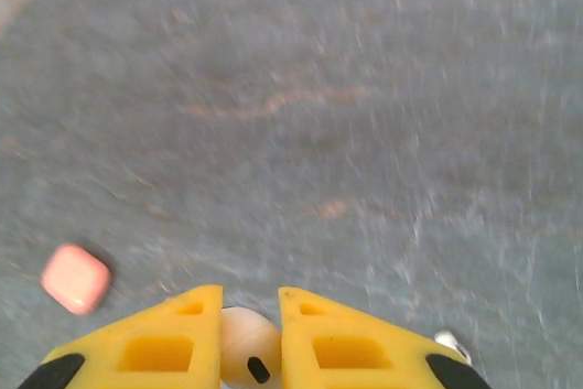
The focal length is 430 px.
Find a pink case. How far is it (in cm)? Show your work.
Location: (75, 278)
Endpoints: (58, 302), (93, 256)
Size in pixels = √((93 - 58)² + (302 - 256)²) = 58 px
Physical size ≈ 4.6 cm
Distance from the camera = focal length · physical size / size in pixels = 430 · 4.6 / 58 = 34.1 cm
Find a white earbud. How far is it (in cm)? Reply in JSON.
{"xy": [251, 356], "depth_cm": 8.4}
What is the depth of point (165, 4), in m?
0.502
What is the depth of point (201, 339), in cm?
6.8
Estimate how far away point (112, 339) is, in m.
0.068
